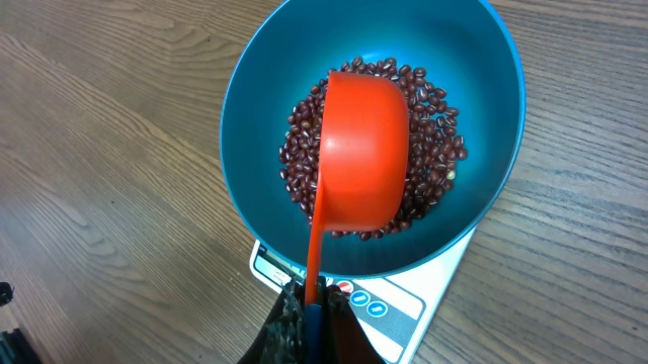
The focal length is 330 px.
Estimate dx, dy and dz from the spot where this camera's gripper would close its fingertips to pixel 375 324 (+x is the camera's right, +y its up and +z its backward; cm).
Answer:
(3.9, -7.0, -14.4)

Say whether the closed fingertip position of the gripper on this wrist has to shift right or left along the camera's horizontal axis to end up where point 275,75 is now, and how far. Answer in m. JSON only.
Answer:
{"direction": "left", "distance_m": 0.031}

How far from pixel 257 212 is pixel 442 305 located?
0.15m

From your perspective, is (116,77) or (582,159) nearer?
(582,159)

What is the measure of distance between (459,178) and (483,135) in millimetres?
29

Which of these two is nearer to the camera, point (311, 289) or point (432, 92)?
point (311, 289)

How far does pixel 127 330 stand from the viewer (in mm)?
379

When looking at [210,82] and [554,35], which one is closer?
[554,35]

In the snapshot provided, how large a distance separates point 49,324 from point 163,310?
230 mm

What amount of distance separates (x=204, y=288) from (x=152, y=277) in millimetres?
79

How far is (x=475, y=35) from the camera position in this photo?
0.530 feet

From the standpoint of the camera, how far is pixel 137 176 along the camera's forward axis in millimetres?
398

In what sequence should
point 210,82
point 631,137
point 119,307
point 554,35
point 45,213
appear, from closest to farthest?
point 631,137 → point 554,35 → point 210,82 → point 119,307 → point 45,213

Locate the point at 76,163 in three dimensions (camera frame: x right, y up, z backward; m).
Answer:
(-0.346, 0.024, -0.460)

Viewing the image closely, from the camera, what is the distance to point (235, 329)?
1.025ft

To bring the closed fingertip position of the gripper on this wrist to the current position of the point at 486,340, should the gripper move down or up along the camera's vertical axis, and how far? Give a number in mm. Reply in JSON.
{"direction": "down", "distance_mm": 74}

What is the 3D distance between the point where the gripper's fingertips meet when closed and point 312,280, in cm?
1.5

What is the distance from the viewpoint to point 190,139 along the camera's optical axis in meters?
0.36

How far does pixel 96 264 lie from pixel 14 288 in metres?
0.21

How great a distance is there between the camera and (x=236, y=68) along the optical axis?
20.5 centimetres

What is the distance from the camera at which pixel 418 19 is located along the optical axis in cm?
19.2

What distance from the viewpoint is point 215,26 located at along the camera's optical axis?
14.41 inches

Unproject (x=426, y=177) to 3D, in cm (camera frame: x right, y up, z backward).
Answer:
(6.6, 0.2, -20.4)

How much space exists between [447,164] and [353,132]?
0.11 meters

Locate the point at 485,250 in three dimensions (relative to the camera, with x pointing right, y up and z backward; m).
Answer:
(0.114, -0.049, -0.228)

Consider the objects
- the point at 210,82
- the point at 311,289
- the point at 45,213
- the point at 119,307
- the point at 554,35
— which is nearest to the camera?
the point at 311,289

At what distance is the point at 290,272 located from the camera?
27.5 cm
